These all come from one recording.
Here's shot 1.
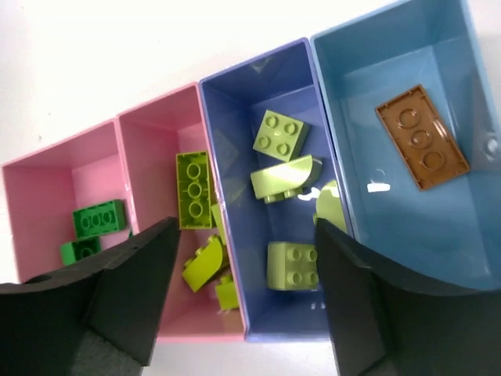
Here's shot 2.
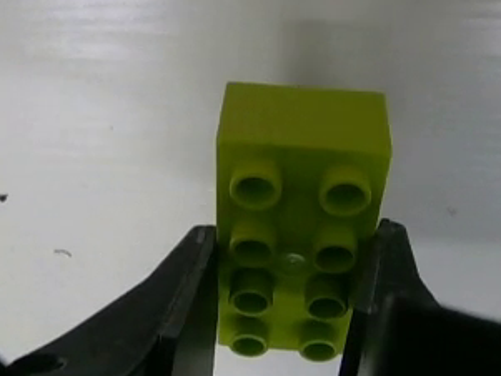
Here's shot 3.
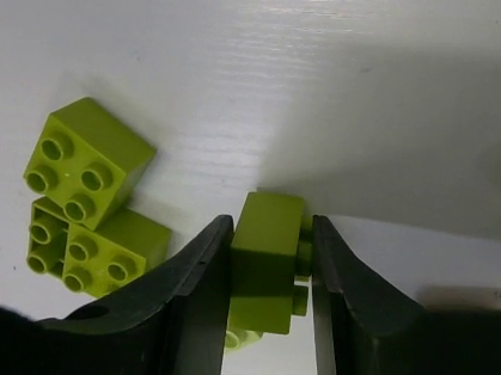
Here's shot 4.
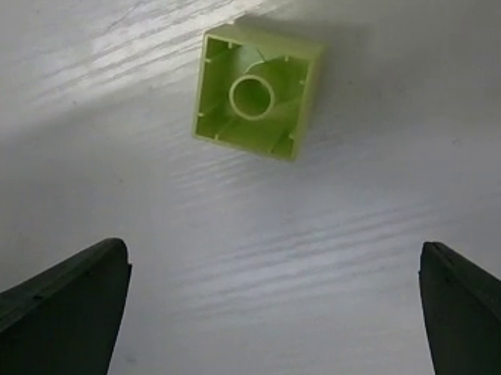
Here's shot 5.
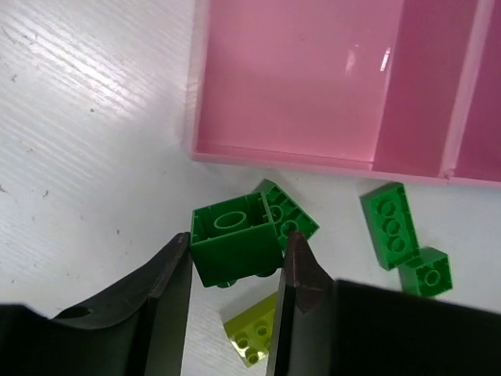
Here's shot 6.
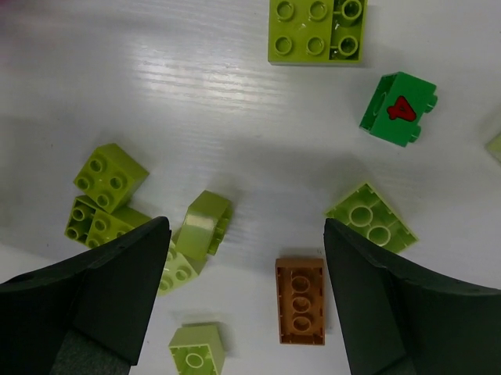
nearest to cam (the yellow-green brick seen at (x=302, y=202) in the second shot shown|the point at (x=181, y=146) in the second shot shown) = yellow-green brick seen at (x=302, y=202) in the second shot shown
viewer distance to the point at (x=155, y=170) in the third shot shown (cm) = 17.2
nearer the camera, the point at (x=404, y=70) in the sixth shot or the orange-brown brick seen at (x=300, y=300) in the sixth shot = point at (x=404, y=70) in the sixth shot
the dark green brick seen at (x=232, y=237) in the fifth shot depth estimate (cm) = 13.5
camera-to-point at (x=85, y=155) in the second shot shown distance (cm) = 18.3
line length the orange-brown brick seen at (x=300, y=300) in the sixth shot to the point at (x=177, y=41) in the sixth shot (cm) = 18.4
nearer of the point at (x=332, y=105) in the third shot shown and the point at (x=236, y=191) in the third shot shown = point at (x=332, y=105) in the third shot shown
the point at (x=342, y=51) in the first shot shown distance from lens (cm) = 18.9
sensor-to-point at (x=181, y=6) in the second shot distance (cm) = 15.1
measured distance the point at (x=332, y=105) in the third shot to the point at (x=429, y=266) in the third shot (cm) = 6.3
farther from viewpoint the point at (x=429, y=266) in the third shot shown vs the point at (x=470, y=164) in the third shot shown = point at (x=429, y=266) in the third shot shown
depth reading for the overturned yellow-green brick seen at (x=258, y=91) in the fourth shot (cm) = 16.8
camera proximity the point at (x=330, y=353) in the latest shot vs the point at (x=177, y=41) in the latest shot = point at (x=177, y=41) in the latest shot
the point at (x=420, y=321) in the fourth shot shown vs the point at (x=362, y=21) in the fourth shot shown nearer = point at (x=362, y=21) in the fourth shot shown
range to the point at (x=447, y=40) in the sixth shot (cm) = 16.2
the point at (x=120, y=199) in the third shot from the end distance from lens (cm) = 21.5
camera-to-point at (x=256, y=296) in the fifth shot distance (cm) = 28.7
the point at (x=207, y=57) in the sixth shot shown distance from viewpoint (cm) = 18.1
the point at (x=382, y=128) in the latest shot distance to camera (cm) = 15.0
